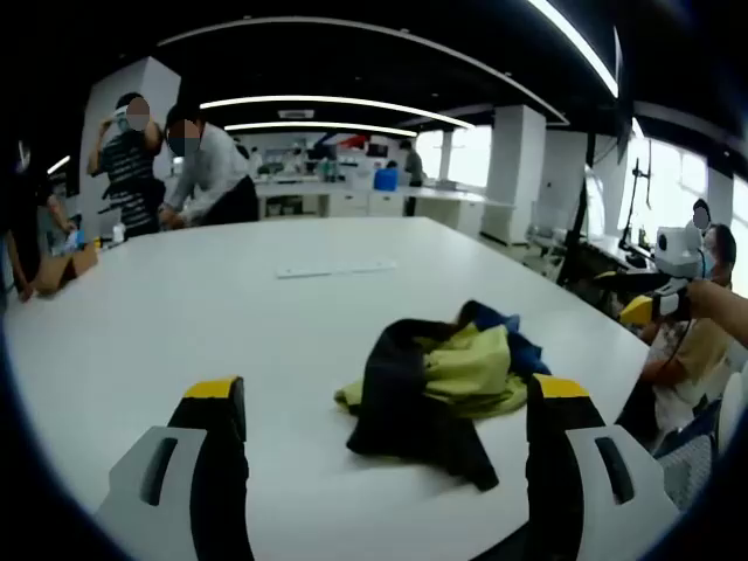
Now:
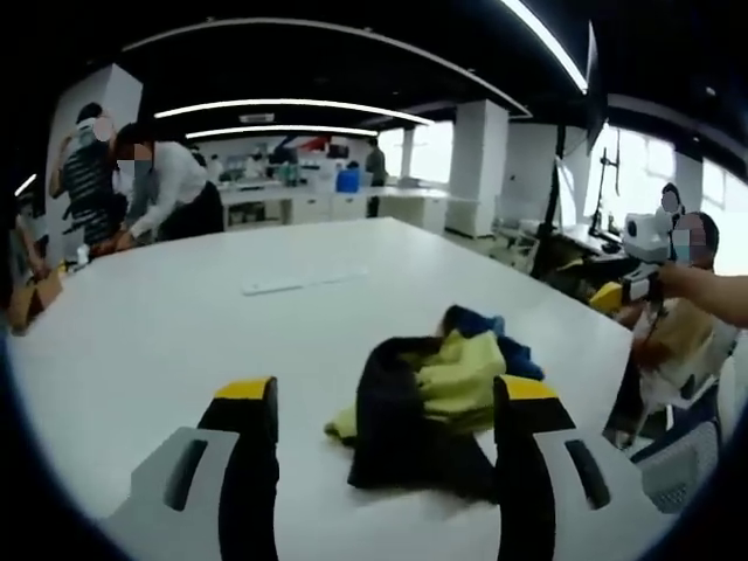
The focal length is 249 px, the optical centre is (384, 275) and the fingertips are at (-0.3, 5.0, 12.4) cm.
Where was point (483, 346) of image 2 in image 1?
[492, 338]
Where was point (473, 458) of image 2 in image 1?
[470, 442]
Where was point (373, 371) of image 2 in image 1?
[385, 347]
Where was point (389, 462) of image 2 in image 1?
[389, 432]
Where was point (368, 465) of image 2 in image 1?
[368, 434]
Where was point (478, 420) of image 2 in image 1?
[484, 407]
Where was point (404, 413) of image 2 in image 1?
[409, 389]
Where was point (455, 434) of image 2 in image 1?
[458, 416]
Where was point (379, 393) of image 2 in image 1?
[387, 368]
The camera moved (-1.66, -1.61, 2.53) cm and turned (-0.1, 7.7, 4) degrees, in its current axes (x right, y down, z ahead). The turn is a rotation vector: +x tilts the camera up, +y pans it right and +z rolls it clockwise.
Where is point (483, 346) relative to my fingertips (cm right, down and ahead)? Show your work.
Match in image 1: (492, 338)
Lens distortion: too large to triangulate
Depth by eye: about 27.4 cm
Right of the camera: about 11.9 cm
Down from the camera: about 8.5 cm
Offset = (right, down, depth) - fingertips = (11.9, 8.5, 27.4) - (-0.3, 5.0, 12.4) = (12.2, 3.5, 15.0) cm
Would closing now pinch that exact spot? no
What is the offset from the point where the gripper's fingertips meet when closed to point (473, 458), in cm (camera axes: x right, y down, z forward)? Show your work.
Match in image 1: (470, 442)
Lens distortion: too large to triangulate
Depth by eye: about 17.9 cm
Right of the camera: about 8.6 cm
Down from the camera: about 17.6 cm
Offset = (right, down, depth) - fingertips = (8.6, 17.6, 17.9) - (-0.3, 5.0, 12.4) = (8.9, 12.6, 5.5) cm
Would closing now pinch that exact spot? no
